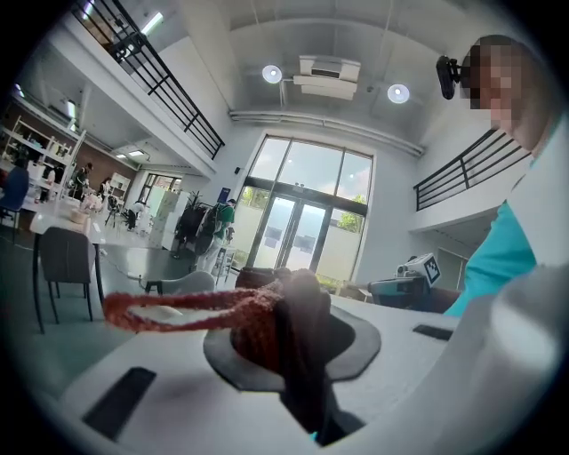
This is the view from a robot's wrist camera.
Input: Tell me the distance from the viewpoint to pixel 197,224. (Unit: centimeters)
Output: 298.4 cm.
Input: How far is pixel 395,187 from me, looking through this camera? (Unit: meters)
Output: Close to 2.985 m.
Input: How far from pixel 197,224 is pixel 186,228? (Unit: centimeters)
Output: I'd say 32.0 cm.
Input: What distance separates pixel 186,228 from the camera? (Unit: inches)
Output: Estimated at 107.0 in.
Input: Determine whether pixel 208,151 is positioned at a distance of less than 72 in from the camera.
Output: no
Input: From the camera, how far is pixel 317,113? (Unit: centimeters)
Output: About 342.2 cm.
